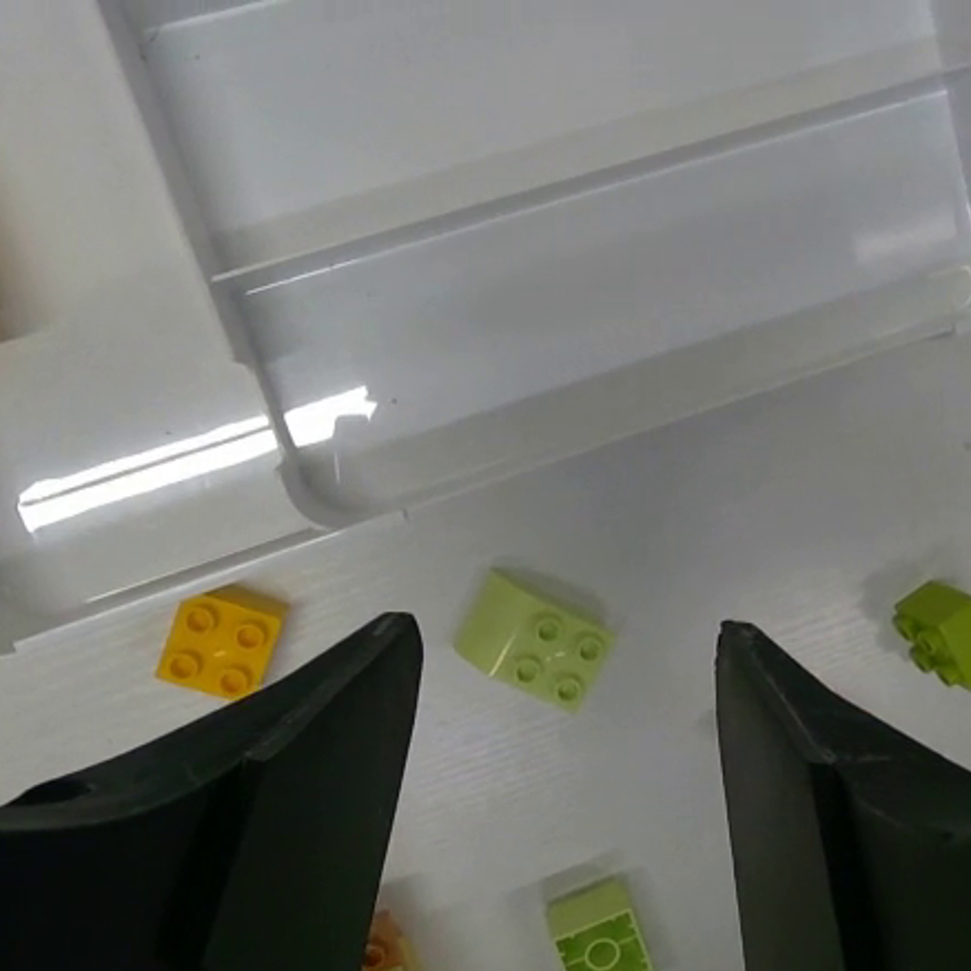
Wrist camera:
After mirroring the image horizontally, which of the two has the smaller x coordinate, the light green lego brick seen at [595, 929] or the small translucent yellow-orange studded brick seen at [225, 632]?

The light green lego brick.

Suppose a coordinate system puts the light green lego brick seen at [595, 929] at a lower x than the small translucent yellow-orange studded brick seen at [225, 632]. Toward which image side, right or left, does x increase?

Left.

